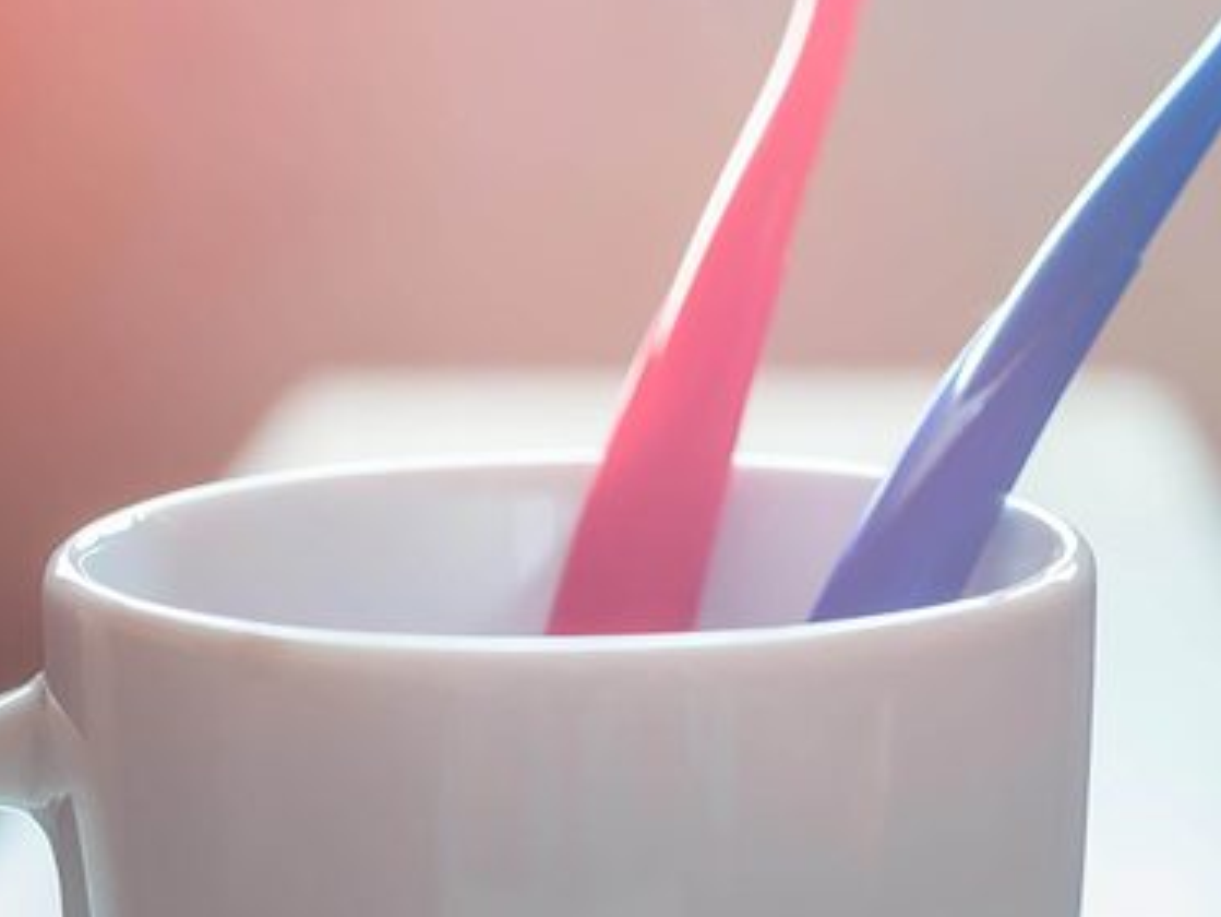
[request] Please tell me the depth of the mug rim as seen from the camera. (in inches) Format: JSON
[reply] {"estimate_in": 11.5}
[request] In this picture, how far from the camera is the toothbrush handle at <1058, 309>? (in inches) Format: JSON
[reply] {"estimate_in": 12.9}
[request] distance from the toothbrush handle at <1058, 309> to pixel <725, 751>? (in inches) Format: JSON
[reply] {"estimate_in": 2.1}
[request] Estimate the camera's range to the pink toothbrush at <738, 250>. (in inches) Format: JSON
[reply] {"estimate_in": 14.2}
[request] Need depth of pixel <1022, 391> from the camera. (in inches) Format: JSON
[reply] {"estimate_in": 13.0}
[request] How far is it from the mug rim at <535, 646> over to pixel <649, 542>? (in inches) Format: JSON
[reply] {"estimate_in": 2.3}
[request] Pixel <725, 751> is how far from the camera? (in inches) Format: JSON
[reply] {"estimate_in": 11.6}
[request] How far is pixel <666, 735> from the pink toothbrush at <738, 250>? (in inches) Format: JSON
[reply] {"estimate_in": 3.0}
